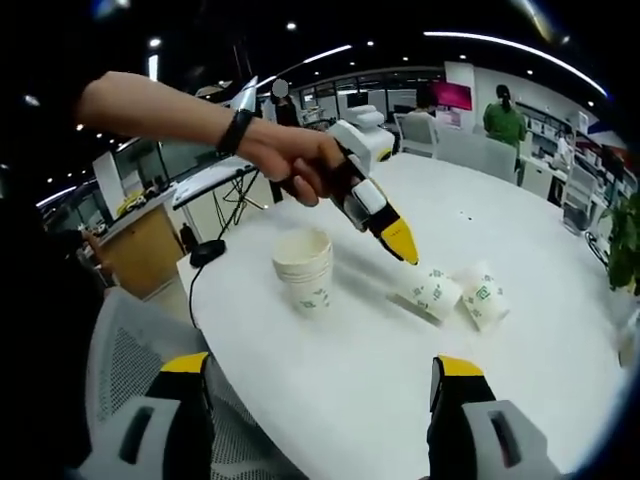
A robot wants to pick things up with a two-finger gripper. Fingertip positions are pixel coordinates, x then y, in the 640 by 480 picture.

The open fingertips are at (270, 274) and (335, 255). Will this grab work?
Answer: Yes

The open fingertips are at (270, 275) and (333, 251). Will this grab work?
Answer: Yes

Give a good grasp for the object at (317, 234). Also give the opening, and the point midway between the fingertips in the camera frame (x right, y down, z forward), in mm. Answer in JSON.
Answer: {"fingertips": [[270, 273], [338, 257]], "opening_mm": 90, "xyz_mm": [-20, 14, 268]}

